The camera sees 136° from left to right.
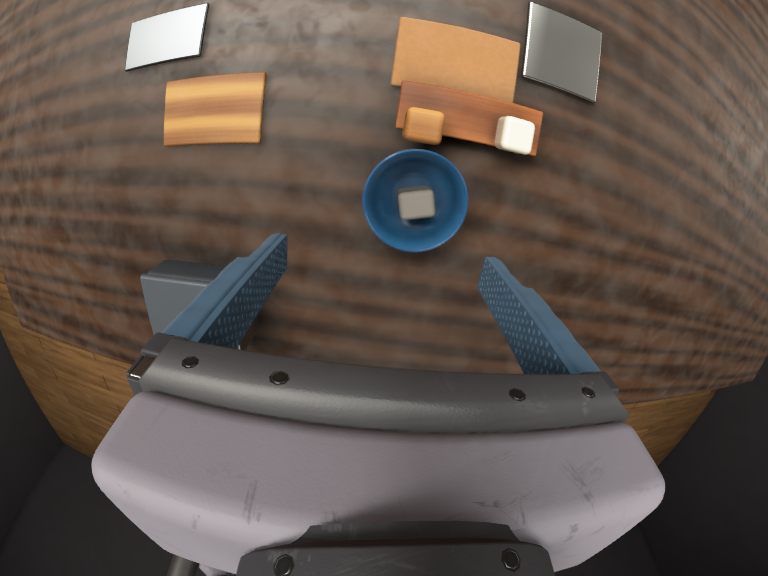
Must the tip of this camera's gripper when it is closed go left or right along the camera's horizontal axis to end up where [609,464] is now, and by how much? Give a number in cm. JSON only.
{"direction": "right", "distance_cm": 4.9}

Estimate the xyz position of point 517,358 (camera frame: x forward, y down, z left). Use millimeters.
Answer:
(145, 34, -64)

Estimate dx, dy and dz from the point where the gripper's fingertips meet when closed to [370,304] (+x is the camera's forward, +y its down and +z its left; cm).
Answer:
(18.5, 3.7, 1.8)

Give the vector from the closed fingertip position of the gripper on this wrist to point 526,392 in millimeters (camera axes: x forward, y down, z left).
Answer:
(-133, 44, -36)

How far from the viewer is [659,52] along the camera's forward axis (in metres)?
0.23

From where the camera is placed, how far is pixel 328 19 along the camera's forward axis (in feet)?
0.81

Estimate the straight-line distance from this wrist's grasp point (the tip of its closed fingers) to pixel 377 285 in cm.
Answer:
17.5

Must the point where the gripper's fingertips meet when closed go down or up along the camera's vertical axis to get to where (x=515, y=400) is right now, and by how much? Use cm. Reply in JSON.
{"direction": "down", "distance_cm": 4.5}

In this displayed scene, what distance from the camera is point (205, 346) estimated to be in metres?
0.08

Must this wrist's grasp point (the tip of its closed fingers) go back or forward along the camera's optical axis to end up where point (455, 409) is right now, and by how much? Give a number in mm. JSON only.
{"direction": "back", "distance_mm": 139}

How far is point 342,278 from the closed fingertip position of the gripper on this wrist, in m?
0.18

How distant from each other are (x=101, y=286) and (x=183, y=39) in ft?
1.26

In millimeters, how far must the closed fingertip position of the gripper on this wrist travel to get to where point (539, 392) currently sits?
145

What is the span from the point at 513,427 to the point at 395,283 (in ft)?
1.05

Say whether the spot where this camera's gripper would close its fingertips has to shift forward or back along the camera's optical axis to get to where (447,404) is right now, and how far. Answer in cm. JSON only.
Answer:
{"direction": "back", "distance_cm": 13.8}

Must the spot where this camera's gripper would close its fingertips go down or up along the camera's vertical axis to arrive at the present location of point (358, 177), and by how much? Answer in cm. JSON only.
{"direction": "up", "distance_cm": 9.9}

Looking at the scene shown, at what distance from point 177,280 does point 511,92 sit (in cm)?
41.6

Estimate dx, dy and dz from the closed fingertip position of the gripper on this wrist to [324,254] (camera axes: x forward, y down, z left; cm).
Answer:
(15.6, -2.1, 6.9)

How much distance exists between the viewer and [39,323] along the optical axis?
415 mm

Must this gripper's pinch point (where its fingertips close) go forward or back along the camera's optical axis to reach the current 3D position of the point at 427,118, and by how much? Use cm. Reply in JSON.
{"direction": "forward", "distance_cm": 4.9}
